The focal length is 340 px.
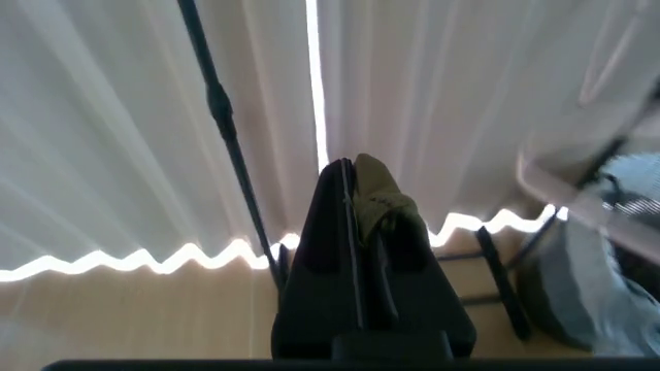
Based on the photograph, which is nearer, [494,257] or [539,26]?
[539,26]

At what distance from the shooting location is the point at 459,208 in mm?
1204

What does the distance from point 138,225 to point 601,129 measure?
4.642 feet

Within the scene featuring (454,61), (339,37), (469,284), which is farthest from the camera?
(469,284)

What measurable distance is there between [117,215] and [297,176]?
56.8 centimetres

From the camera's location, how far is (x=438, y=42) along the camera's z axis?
0.693 meters

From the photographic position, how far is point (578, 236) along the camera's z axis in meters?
0.842

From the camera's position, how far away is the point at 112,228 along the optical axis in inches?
43.00

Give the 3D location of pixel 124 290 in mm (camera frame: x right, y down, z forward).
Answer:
(-730, 387, 1220)

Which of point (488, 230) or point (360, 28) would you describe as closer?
point (360, 28)

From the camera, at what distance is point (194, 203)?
101.5 cm

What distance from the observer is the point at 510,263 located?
1.167 metres

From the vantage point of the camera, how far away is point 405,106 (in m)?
0.778

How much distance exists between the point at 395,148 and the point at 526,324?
0.727 meters

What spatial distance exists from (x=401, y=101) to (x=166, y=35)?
1.622ft

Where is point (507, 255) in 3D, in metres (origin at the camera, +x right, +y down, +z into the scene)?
(0.655, 0.259, 1.215)

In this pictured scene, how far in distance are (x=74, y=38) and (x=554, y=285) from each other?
124.5cm

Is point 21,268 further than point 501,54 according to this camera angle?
Yes

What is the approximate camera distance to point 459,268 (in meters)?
1.201

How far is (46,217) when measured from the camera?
1.017 m

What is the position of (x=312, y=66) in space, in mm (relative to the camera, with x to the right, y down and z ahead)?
(-26, -233, 675)

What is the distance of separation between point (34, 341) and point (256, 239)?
2.641 ft

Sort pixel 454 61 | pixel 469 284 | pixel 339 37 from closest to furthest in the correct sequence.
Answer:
pixel 339 37
pixel 454 61
pixel 469 284
